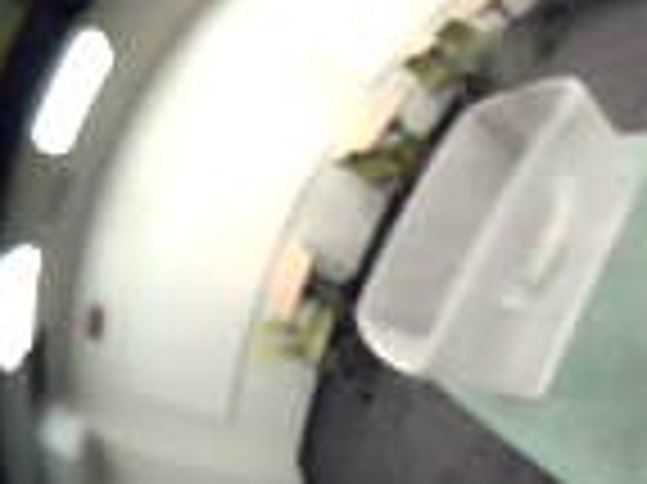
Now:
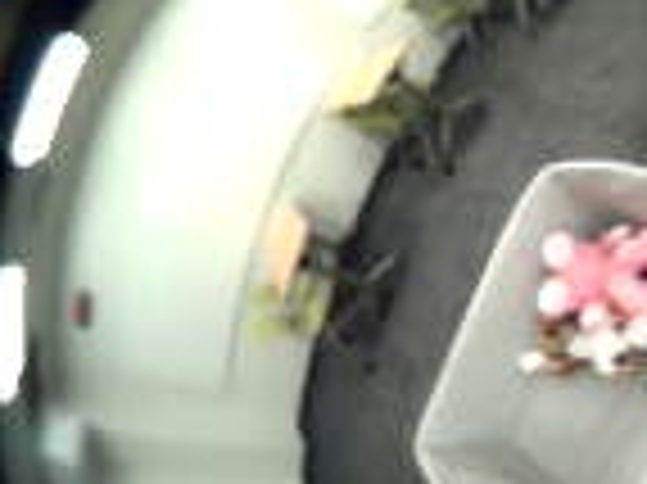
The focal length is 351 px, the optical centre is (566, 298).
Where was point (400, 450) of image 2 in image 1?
[393, 477]
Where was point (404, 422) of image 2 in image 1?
[397, 445]
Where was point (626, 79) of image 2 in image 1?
hidden
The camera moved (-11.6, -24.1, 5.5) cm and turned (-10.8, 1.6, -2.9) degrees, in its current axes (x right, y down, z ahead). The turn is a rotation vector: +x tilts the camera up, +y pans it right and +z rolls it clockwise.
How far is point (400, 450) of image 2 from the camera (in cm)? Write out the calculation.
In image 1: (393, 477)
Lens distortion: too large to triangulate
Depth ≈ 162.1 cm
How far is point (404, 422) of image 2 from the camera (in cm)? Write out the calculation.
In image 1: (397, 445)
Lens distortion: too large to triangulate
Depth ≈ 164.4 cm
